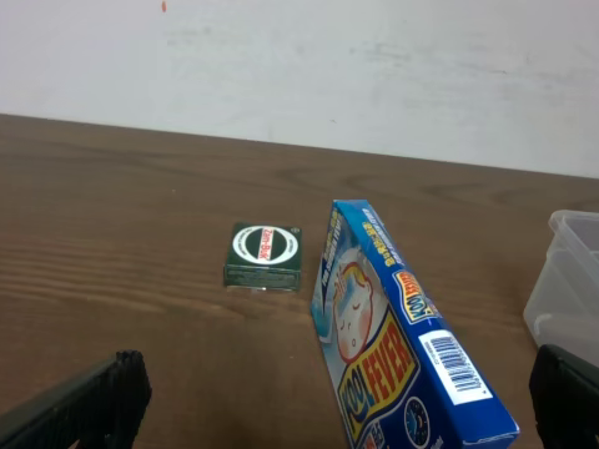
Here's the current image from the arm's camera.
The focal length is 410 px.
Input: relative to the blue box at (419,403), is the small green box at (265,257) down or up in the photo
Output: Up.
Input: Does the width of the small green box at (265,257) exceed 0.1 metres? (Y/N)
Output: N.
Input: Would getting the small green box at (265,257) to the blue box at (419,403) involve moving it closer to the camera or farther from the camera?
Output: Closer.
